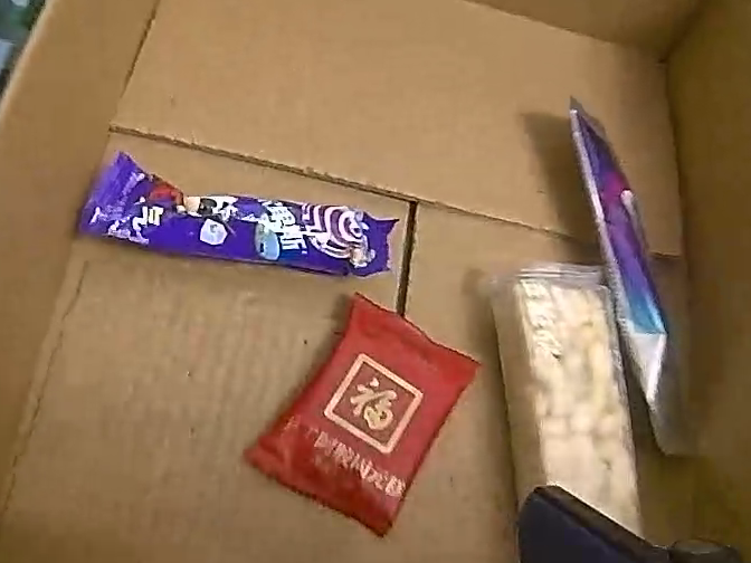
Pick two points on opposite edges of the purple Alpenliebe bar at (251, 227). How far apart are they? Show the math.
Physical span ≈ 11.7 cm
Opposite edges: (92, 190), (388, 259)
Apparent span = √((388 - 92)² + (259 - 190)²) = 304 px
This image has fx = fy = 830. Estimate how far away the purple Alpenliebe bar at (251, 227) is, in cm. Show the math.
Depth = focal length × physical span / apparent span = 830 × 11.7 / 304 = 31.9 cm
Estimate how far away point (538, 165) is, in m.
0.36
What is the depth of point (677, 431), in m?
0.29
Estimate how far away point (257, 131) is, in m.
0.36
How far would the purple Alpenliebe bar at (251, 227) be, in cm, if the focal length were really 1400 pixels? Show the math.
Depth = focal length × physical span / apparent span = 1400 × 11.7 / 304 = 53.9 cm
